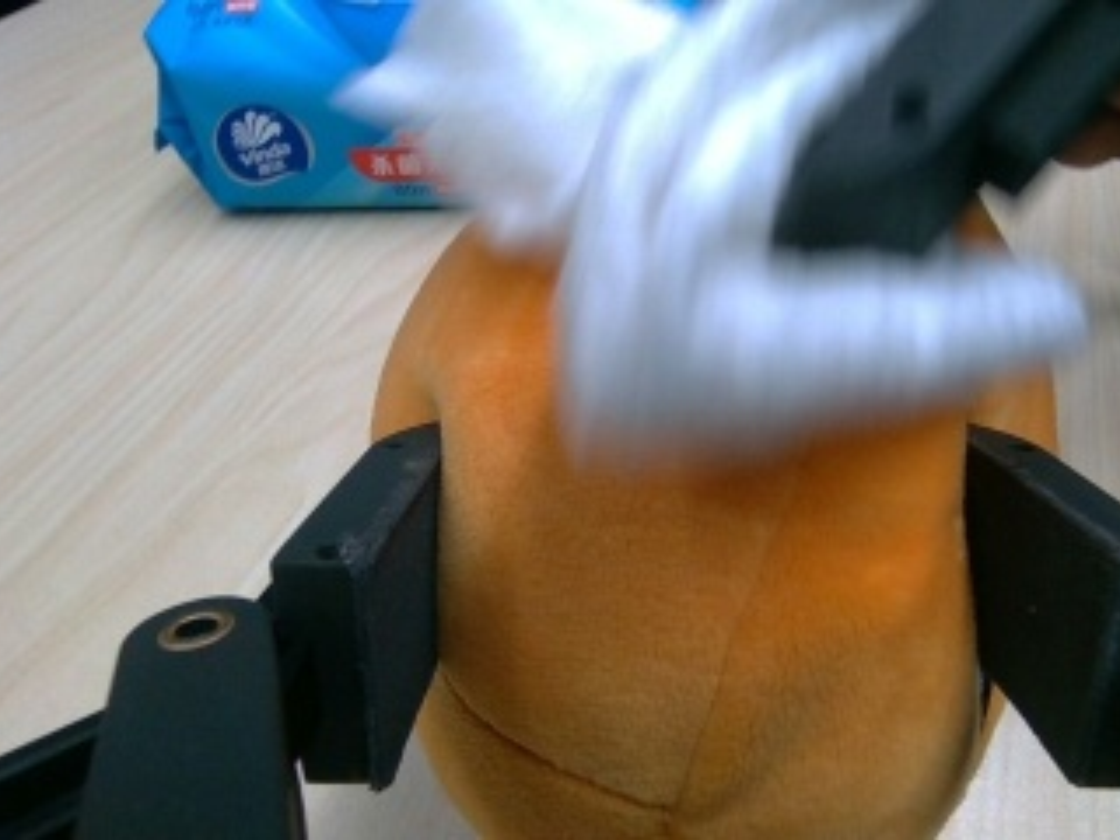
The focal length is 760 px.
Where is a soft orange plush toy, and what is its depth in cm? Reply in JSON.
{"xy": [694, 579], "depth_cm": 7.3}
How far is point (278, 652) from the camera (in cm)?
6.5
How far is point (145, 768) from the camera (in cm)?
5.0
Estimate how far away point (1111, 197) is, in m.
0.295
